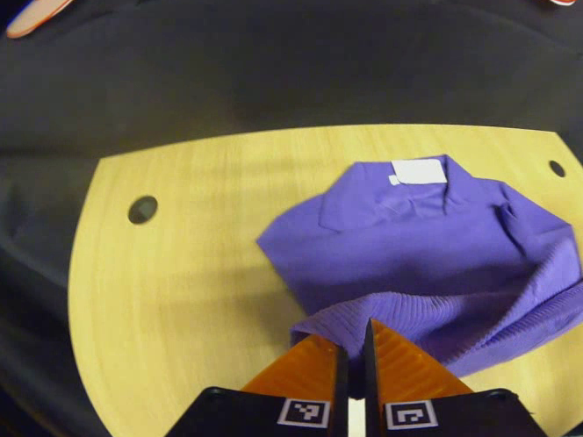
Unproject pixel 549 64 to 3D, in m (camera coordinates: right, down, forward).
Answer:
(0.417, -0.312, 0.252)

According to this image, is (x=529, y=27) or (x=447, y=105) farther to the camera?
(x=447, y=105)

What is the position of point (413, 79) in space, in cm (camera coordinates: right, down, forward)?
(17.9, -25.1, 35.8)

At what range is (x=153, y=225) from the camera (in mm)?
418

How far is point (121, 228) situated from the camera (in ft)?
1.38

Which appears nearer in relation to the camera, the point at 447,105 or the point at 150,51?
the point at 150,51

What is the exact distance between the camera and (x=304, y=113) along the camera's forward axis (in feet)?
1.47

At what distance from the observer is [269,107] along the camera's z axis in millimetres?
421

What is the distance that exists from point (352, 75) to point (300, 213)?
24.4 centimetres

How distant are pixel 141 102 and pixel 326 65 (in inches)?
11.10

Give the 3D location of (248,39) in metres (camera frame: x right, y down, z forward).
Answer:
(-0.069, -0.242, 0.276)

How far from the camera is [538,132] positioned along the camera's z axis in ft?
1.71

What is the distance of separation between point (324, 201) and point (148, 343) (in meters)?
0.35

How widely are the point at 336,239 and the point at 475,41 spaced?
39.2cm

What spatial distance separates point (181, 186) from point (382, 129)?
1.304 ft

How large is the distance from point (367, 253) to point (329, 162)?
0.20 meters

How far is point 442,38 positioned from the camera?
26.3 centimetres

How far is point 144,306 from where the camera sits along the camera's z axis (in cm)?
34.8

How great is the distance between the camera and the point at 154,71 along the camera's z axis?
299 millimetres

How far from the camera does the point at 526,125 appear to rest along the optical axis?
48.1cm

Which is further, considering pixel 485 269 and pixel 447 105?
pixel 447 105
